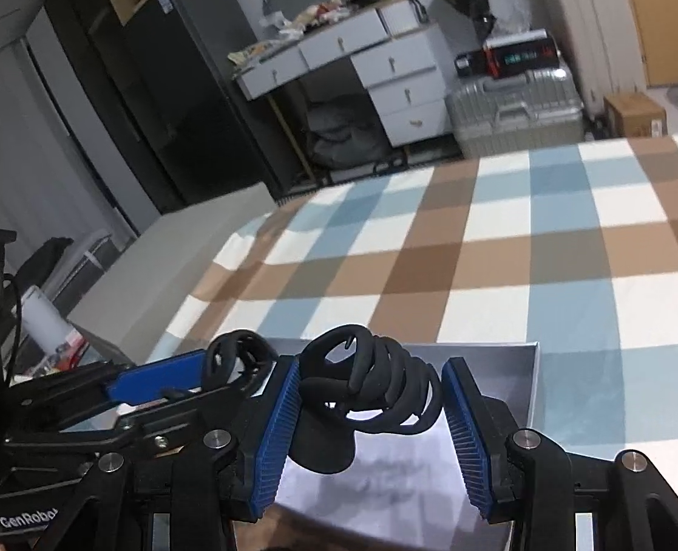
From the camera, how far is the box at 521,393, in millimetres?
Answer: ~167 millimetres
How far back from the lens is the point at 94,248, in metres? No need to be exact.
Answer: ~1.52 metres
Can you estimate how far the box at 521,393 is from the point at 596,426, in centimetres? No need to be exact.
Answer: ~5 centimetres
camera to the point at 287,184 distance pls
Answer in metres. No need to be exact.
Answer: ~2.07 metres
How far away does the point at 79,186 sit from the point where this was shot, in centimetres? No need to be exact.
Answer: ~275 centimetres
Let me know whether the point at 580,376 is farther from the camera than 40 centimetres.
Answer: No
